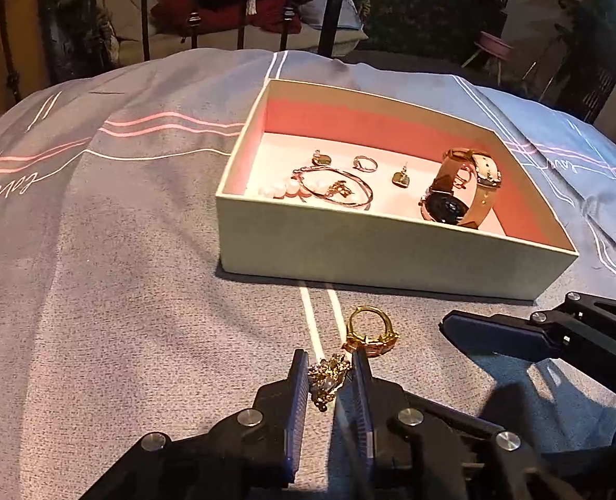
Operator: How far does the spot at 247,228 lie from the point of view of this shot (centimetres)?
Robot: 13.2
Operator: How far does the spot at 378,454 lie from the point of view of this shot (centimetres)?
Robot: 6.3
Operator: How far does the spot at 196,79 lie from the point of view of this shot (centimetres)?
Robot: 29.3
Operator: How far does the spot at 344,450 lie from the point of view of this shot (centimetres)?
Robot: 10.5
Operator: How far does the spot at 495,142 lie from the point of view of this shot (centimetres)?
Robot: 22.8
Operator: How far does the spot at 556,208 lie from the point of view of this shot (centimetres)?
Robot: 24.7
